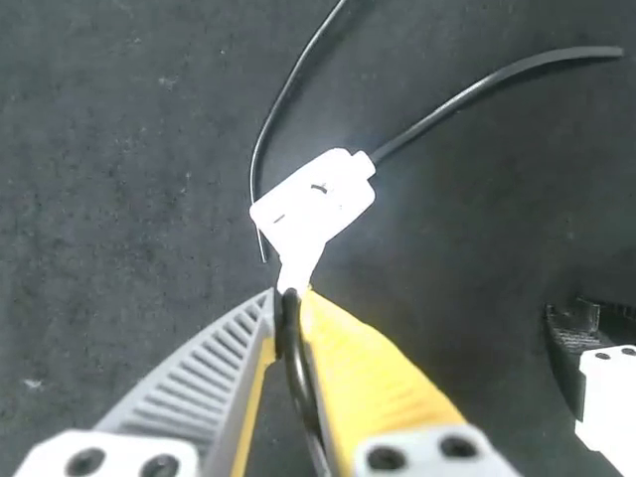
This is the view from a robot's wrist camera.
**Question:** Please report the distance between the lens and the surface at (x=505, y=113). No need to be exact. Reply in plain English.
**Answer:** The depth is 8 in.

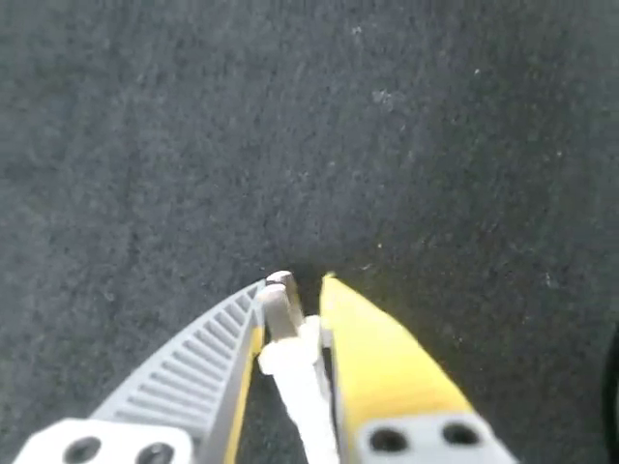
**Question:** Please report the distance between the lens and the surface at (x=75, y=287). No need to be exact. Reply in plain English.
**Answer:** The depth is 5 in.

